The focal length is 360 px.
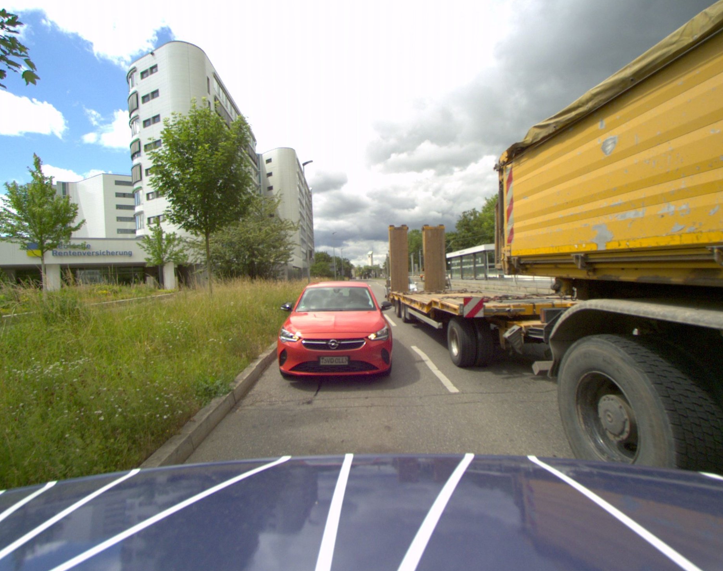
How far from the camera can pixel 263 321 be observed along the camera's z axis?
8.46 metres

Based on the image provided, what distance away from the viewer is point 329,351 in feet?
15.8

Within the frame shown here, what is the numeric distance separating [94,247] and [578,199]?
136 ft

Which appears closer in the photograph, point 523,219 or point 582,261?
point 582,261

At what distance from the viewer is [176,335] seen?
609 centimetres

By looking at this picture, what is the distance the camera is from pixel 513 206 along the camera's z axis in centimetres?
336

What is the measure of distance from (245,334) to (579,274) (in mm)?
6269

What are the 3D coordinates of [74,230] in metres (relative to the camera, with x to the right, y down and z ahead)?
(-13.41, -2.56, 16.12)

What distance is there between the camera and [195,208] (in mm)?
10327

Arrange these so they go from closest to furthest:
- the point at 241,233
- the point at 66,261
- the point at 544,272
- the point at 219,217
the point at 544,272 < the point at 219,217 < the point at 241,233 < the point at 66,261

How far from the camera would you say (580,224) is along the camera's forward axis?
7.91 feet

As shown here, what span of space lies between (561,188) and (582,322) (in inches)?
43.3

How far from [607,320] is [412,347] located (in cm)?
537

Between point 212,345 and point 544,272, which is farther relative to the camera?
point 212,345

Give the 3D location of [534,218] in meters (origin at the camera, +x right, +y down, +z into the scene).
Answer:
(1.44, -0.56, 3.00)

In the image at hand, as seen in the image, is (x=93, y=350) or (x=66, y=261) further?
(x=66, y=261)

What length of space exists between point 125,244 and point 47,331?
34.5 meters

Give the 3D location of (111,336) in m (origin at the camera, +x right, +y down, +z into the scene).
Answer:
(-3.88, 0.79, 5.41)

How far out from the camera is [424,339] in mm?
9200

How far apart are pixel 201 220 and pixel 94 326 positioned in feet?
20.6

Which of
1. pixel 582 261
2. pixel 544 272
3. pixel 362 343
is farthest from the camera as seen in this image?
pixel 362 343

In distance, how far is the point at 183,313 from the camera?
676 cm

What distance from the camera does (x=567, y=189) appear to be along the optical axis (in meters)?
2.53
